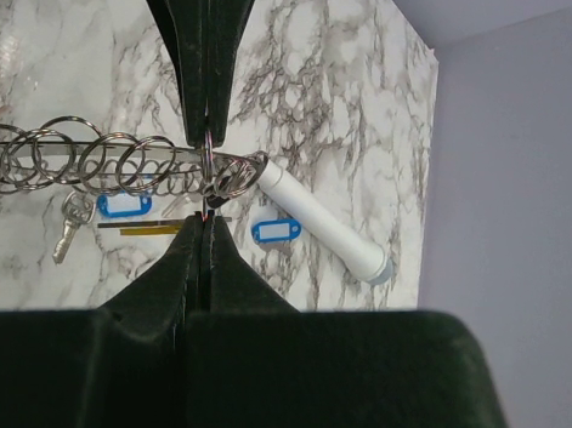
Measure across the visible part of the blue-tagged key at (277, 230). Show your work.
True span ≈ 4.7 cm
Endpoints: (253, 233), (300, 228)
Span in pixels = sqrt((300 - 253)^2 + (233 - 228)^2) = 47 px
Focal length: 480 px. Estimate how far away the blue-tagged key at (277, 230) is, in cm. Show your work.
Distance = focal length * true span / span in pixels = 480 * 4.7 / 47 = 48.0 cm
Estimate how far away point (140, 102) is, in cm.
40.2
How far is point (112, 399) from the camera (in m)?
0.044
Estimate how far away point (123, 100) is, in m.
0.391
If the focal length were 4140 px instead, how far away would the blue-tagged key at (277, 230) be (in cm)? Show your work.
Distance = focal length * true span / span in pixels = 4140 * 4.7 / 47 = 414.0 cm
